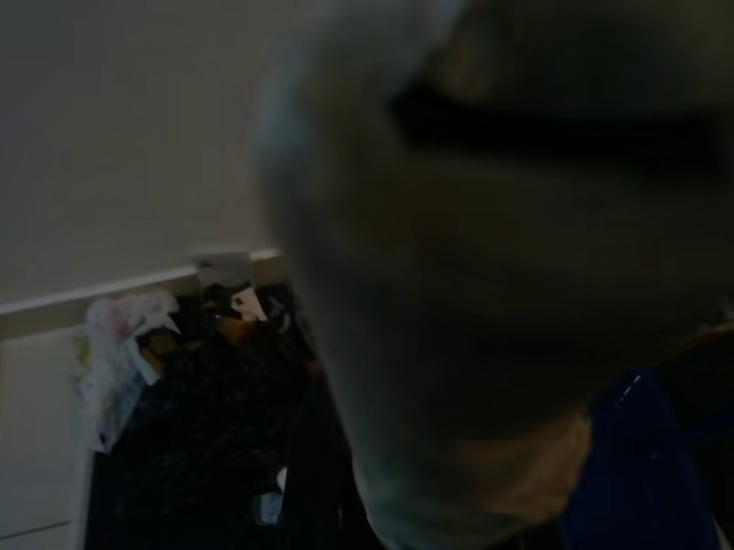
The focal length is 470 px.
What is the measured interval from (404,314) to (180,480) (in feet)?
2.289

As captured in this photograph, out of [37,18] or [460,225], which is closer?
[460,225]

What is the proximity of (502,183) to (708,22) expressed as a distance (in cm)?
3.4

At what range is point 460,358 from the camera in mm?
65

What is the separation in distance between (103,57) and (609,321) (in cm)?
49.6

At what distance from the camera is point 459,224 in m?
0.067

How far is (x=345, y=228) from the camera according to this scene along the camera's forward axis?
0.239ft

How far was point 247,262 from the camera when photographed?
747mm

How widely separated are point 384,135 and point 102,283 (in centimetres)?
77.9

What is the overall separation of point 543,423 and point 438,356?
0.059 feet

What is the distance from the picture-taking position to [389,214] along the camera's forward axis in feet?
0.230

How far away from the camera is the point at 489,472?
6.5 cm

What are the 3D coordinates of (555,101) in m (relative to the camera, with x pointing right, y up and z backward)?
(0.026, 0.024, -0.066)

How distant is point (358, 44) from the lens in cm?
7.9

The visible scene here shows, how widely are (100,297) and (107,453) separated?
0.769ft

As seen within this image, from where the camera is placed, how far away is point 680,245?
64 millimetres

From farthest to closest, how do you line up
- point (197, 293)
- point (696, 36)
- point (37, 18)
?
point (197, 293), point (37, 18), point (696, 36)

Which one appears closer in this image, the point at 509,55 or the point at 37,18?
the point at 509,55

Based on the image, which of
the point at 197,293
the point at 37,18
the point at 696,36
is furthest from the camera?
the point at 197,293

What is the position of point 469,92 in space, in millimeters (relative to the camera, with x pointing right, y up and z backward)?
(14, 27, -70)

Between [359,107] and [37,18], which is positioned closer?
[359,107]

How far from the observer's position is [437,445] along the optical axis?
66mm

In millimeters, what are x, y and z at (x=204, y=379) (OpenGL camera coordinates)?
(-222, -144, -618)
